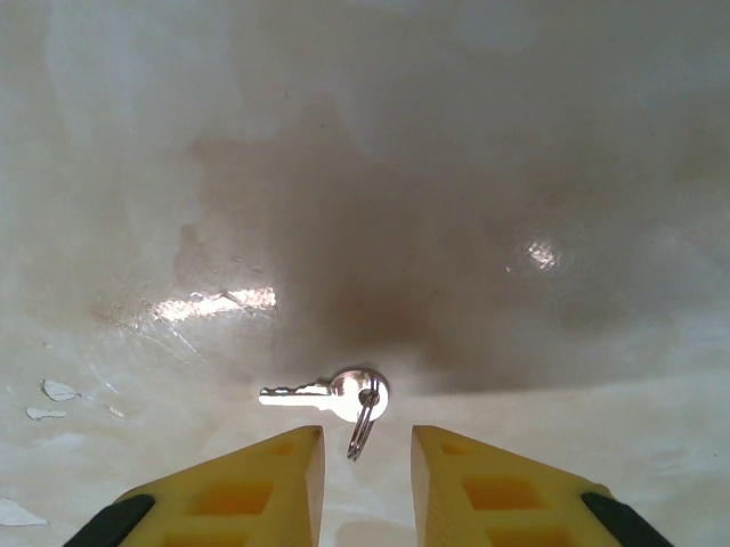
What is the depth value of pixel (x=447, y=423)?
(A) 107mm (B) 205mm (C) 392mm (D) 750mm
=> A
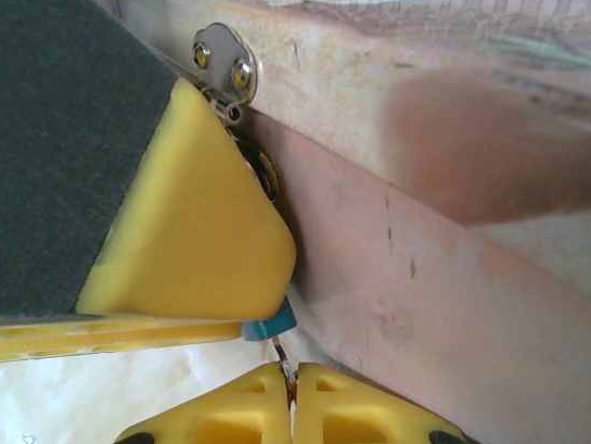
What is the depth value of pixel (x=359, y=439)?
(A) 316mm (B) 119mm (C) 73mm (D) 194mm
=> C
